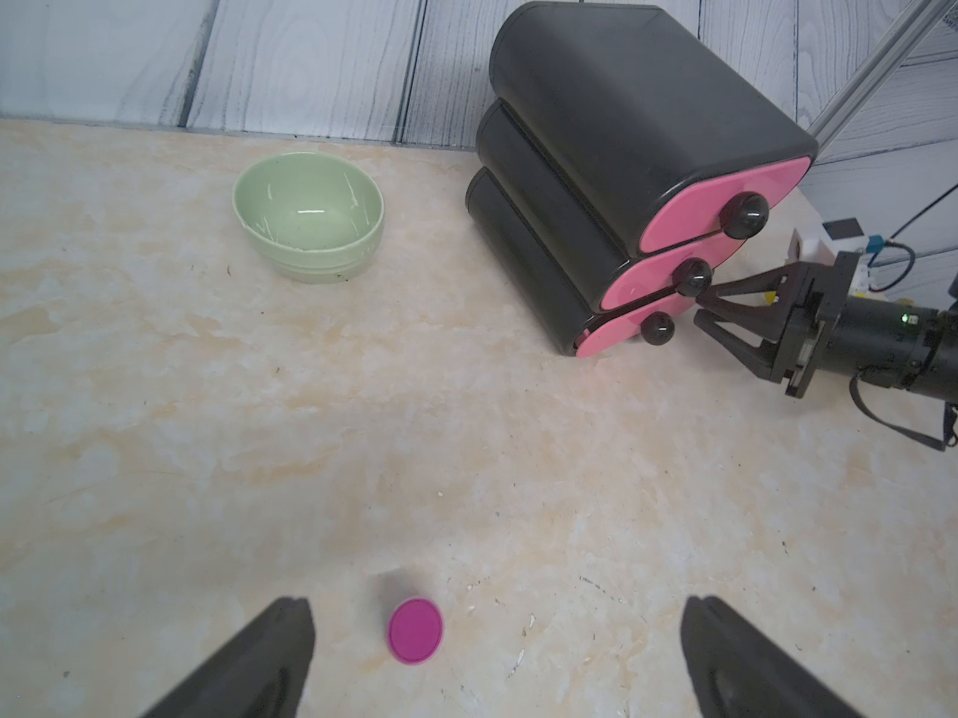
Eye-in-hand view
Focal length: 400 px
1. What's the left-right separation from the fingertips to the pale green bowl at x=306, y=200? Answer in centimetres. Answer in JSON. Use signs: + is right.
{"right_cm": -15.5}
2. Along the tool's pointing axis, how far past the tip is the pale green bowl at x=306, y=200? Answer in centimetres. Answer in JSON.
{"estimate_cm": 31.7}
